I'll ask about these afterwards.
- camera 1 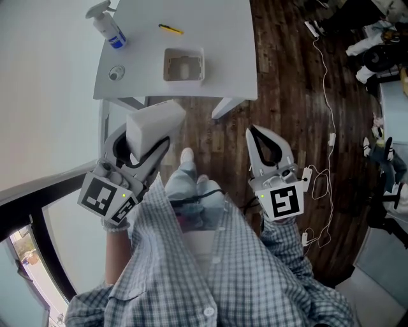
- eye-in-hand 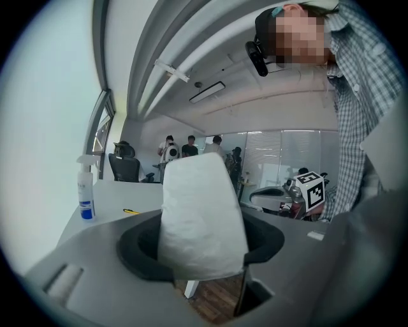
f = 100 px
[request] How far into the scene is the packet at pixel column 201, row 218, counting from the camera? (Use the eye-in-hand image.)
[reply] approximately 0.2 feet
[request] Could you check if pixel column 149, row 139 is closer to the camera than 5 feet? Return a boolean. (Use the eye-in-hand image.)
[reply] false
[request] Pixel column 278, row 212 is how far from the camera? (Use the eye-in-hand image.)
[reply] approximately 0.7 feet
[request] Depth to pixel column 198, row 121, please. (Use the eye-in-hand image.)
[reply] approximately 14.3 feet
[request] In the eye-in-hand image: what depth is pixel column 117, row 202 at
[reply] approximately 1.3 feet
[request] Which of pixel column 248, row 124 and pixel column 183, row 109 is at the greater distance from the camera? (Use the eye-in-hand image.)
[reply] pixel column 183, row 109
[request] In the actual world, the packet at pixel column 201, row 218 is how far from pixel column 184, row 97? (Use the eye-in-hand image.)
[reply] approximately 12.7 feet
